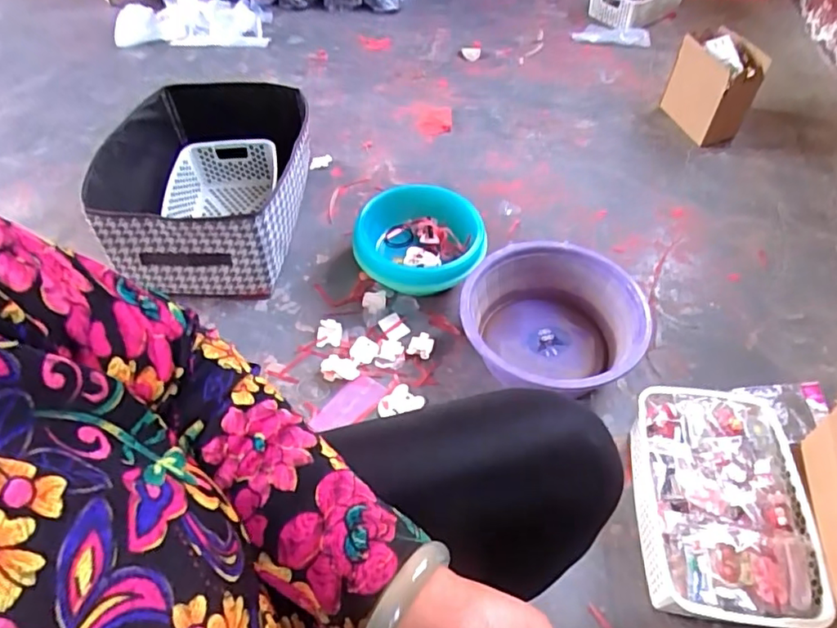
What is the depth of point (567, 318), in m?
0.89
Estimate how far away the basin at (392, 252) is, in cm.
104.9
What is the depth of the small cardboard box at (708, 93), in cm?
125.7
